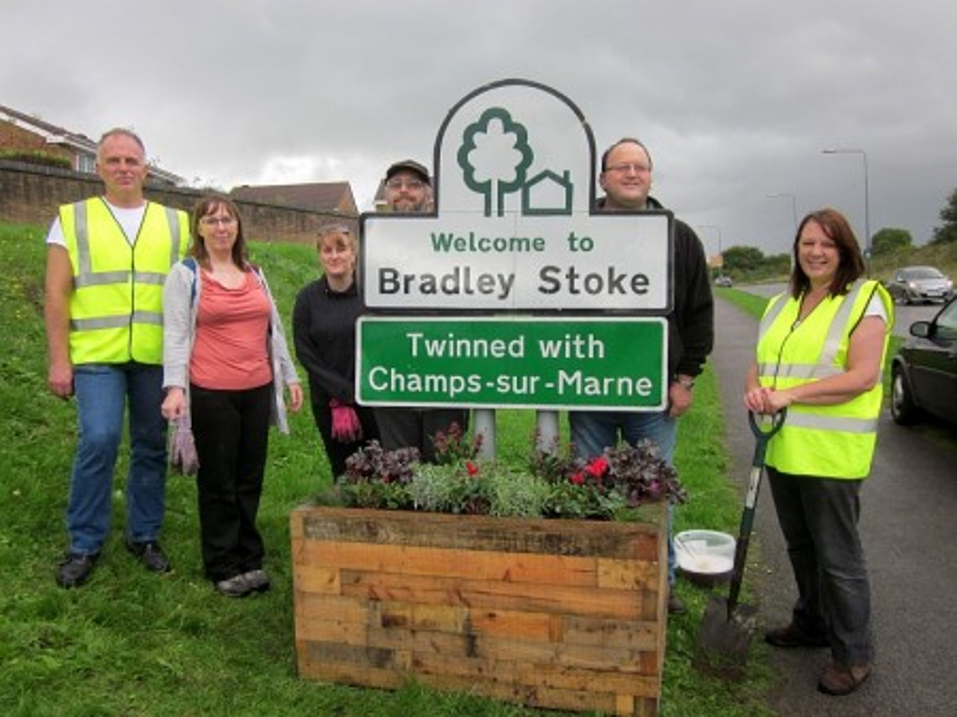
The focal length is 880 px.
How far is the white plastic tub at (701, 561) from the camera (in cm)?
455.1
